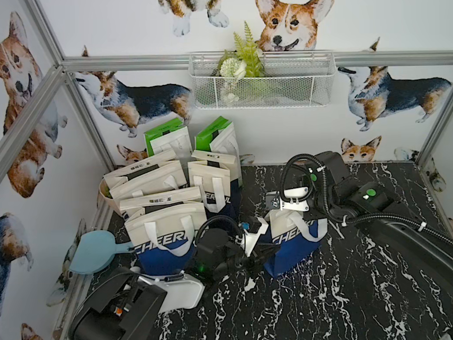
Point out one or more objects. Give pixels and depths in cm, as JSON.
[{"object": "blue white bag", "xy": [165, 173], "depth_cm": 88.1}, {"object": "blue white bag", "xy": [163, 230], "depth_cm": 82.4}, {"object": "dark blue white bag", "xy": [208, 173], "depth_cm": 86.7}, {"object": "green white takeout bag", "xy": [173, 137], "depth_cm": 96.5}]
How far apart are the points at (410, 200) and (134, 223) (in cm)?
90.8
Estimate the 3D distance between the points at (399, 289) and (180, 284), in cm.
64.5
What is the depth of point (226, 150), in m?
0.962
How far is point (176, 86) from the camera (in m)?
1.020
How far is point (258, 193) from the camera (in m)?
1.155
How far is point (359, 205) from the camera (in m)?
0.539
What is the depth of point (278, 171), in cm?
123.0
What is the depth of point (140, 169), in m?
0.854
